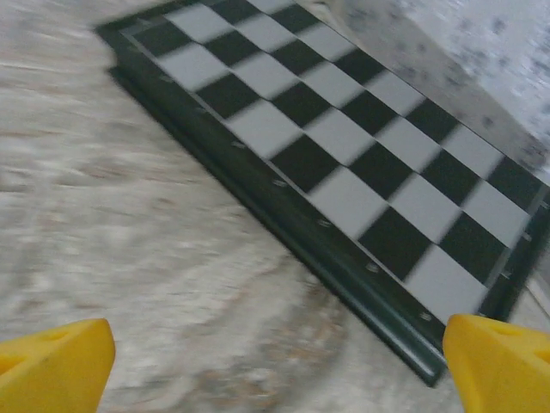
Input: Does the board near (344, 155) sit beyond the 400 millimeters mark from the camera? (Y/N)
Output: N
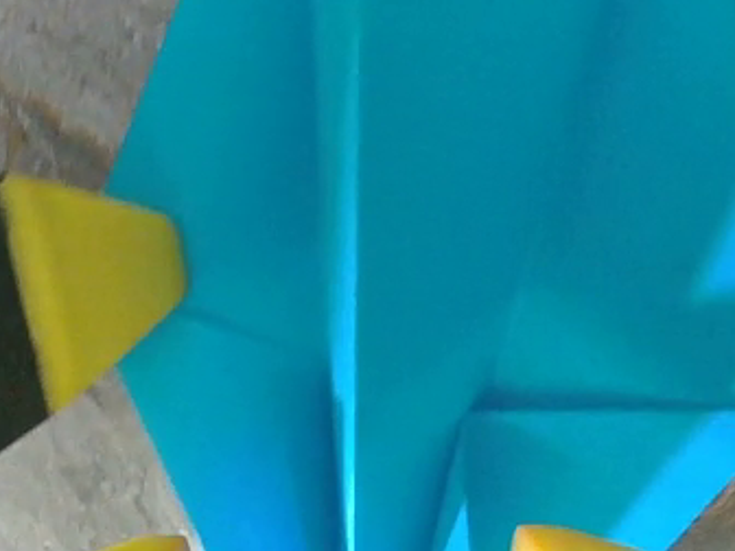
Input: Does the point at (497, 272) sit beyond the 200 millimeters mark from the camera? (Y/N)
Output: N
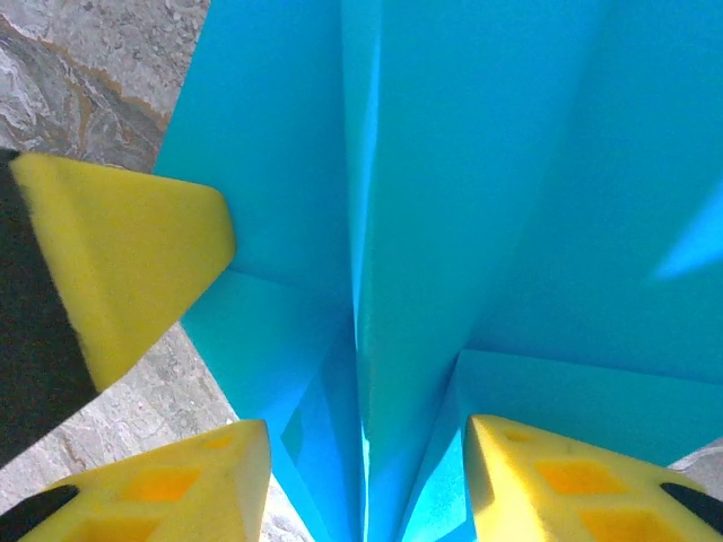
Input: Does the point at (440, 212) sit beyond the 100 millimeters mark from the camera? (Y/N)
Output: N
